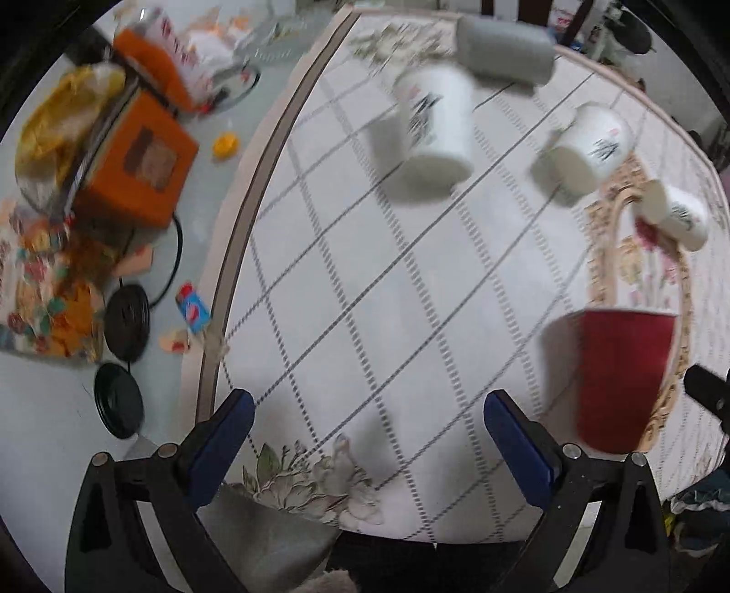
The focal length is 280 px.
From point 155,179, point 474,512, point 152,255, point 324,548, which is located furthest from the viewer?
point 324,548

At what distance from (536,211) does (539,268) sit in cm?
5.3

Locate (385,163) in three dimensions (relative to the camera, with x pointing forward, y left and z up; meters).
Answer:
(0.220, -0.016, 0.126)

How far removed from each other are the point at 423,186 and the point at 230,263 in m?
0.178

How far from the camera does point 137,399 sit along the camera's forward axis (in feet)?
0.705

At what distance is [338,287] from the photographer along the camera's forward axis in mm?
211

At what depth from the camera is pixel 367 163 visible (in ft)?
0.727

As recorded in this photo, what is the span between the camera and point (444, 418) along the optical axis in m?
0.191

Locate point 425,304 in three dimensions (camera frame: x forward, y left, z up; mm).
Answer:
(203, -43, 3)

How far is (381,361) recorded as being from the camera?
0.201m

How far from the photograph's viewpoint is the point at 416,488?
186mm

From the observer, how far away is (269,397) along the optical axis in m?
0.206

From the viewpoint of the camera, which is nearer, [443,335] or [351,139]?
[443,335]

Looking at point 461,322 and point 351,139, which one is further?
point 351,139

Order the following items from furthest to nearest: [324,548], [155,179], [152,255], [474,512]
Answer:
[324,548] > [152,255] > [155,179] > [474,512]

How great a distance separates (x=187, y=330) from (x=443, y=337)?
0.731ft

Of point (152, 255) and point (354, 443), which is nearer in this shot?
point (354, 443)

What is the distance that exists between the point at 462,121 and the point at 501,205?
0.079 m

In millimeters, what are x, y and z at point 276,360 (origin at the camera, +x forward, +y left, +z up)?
(209, 71, -40)

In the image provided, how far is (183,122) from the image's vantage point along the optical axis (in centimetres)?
26.6

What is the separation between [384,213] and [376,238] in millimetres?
22

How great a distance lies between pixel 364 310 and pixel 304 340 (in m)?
0.051

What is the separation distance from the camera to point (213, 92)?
0.851 ft
